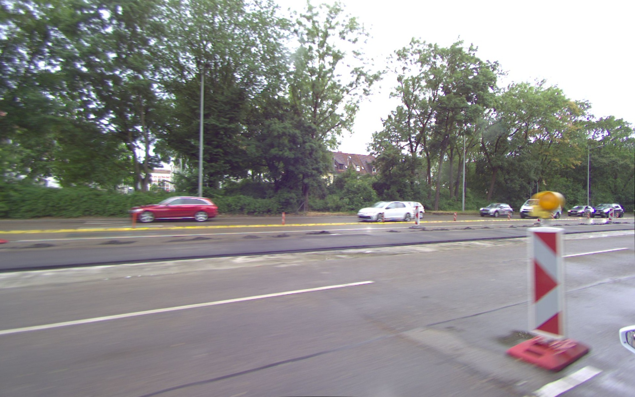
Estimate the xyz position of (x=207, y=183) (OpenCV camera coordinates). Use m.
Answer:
(-8.64, -1.31, 25.00)

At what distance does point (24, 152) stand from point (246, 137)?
27.7 meters

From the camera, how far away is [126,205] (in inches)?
785

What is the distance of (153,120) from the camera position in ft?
71.2

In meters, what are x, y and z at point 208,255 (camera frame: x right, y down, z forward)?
(-2.89, 1.37, 8.44)

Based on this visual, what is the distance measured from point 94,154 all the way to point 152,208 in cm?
805

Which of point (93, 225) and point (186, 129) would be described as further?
point (186, 129)

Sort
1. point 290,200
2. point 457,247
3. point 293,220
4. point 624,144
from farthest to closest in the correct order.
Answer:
point 624,144
point 290,200
point 293,220
point 457,247

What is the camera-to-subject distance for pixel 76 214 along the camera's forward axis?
18.8m

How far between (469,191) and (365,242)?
37.3 metres

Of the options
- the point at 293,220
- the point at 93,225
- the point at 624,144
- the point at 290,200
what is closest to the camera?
the point at 93,225

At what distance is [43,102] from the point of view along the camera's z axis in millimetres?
16760

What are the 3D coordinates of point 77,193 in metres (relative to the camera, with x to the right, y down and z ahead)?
(-14.22, -0.40, 19.08)

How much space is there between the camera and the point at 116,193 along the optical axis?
20.2m

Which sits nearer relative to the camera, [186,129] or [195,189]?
[195,189]

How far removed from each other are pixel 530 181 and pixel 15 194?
48819 millimetres

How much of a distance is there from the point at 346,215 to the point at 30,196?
66.1 ft

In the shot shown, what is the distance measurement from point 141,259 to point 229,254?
2.03 m

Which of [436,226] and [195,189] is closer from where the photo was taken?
[436,226]

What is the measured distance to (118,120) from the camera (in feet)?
67.0

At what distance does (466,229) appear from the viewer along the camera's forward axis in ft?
55.0

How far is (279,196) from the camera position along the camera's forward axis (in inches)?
1002

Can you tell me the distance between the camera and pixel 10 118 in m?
18.5
